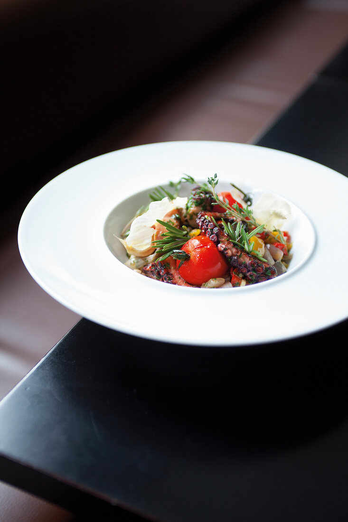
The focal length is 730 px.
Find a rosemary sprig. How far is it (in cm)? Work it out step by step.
Pixel: (243, 238)
Edges: (222, 219), (266, 260)
Size in the image = √((266 − 222)² + (260 − 219)²) = 60 px
Physical size ≈ 4.5 cm
Depth = focal length × physical size / size in the image = 730 × 4.5 / 60 = 54.8 cm
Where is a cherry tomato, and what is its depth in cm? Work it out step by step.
Pixel: (202, 261)
Edges: (198, 285), (205, 235)
Size in the image = √((205 − 198)² + (285 − 235)²) = 50 px
Physical size ≈ 3.8 cm
Depth = focal length × physical size / size in the image = 730 × 3.8 / 50 = 55.5 cm
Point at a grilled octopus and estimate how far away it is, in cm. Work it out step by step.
Pixel: (234, 251)
Edges: (198, 215), (266, 280)
Size in the image = √((266 − 198)² + (280 − 215)²) = 94 px
Physical size ≈ 7.0 cm
Depth = focal length × physical size / size in the image = 730 × 7.0 / 94 = 54.4 cm
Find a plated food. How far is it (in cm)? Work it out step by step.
Pixel: (208, 236)
Edges: (120, 236), (290, 236)
Size in the image = 290 − 120 = 170 px
Physical size ≈ 13.3 cm
Depth = focal length × physical size / size in the image = 730 × 13.3 / 170 = 57.1 cm
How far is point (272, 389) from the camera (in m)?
0.491
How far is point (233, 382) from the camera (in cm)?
49.7
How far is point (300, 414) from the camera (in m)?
0.475
